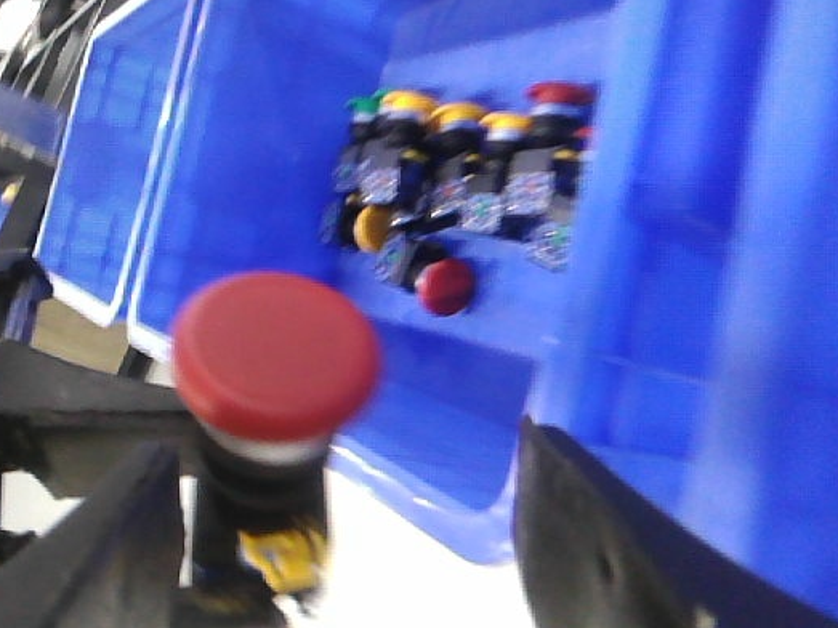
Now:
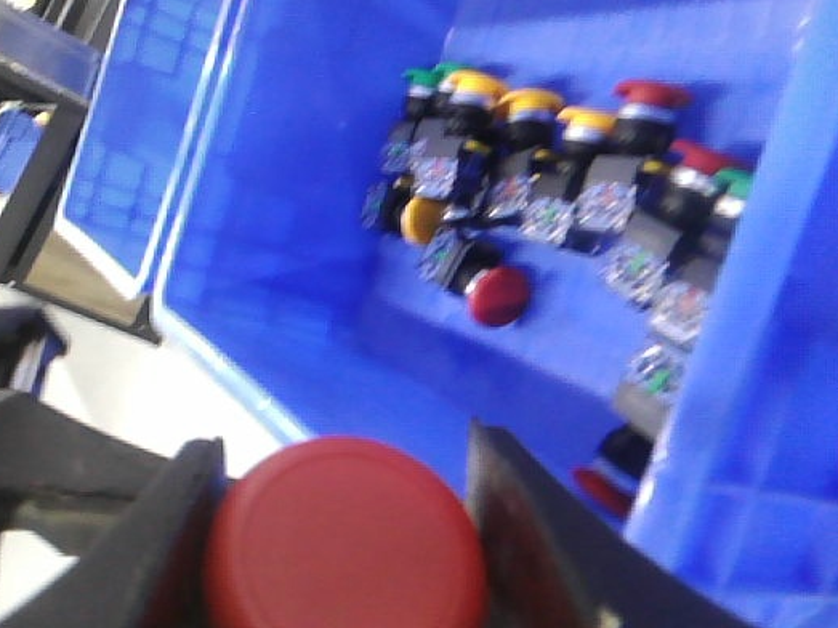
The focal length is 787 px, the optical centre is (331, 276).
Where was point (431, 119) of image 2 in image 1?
[375, 139]
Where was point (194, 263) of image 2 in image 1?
[165, 283]
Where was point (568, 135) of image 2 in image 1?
[491, 137]
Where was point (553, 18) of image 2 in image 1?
[474, 42]
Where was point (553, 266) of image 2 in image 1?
[492, 256]
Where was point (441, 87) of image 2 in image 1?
[380, 110]
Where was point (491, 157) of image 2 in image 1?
[428, 165]
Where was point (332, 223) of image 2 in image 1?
[293, 243]
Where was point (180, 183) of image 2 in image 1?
[147, 210]
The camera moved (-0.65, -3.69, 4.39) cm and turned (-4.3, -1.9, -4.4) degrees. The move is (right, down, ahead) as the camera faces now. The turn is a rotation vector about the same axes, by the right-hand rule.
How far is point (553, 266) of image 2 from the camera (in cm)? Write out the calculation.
Match in image 1: (492, 256)
Lens distortion: small
Corrected for the turn = (492, 256) rotated by (4.3, 1.9, 4.4) degrees = (523, 210)
Shift in y = 210 - 266 = -56 px
Pixels from centre = 210 - 276 = -66 px
Depth = (focal length * move down - pixels from centre * move ahead) / shift = (787 * (-3.69) - (-66) * 4.39) / (-56) = (-2904.03 - (-289.74)) / (-56) = -2614.29 / (-56) = 46.7 cm
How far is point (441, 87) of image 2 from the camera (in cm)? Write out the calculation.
Match in image 1: (380, 110)
Lens distortion: small
Corrected for the turn = (380, 110) rotated by (4.3, 1.9, 4.4) degrees = (423, 52)
Shift in y = 52 - 87 = -35 px
Pixels from centre = 52 - 276 = -224 px
Depth = (focal length * move down - pixels from centre * move ahead) / shift = (787 * (-3.69) - (-224) * 4.39) / (-35) = (-2904.03 - (-983.36)) / (-35) = -1920.67 / (-35) = 54.9 cm
